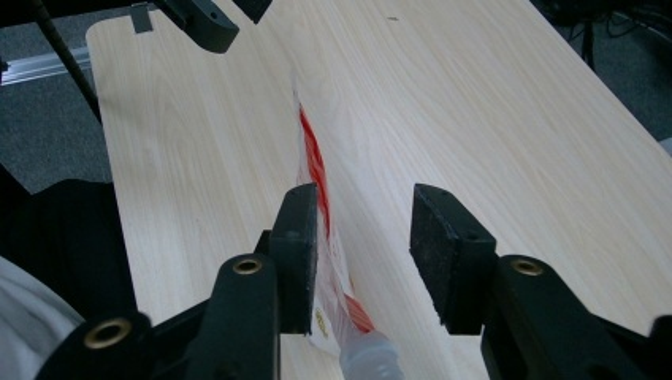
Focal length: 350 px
Relative to the camera, is the point at (x=612, y=307) farther off than the point at (x=420, y=236)? (yes/no) yes
Relative to the camera, is the point at (x=563, y=105) farther off than the point at (x=91, y=309)? (yes/no) yes
Relative to the camera, is the point at (x=496, y=125) farther off than the point at (x=27, y=293)? (yes/no) yes
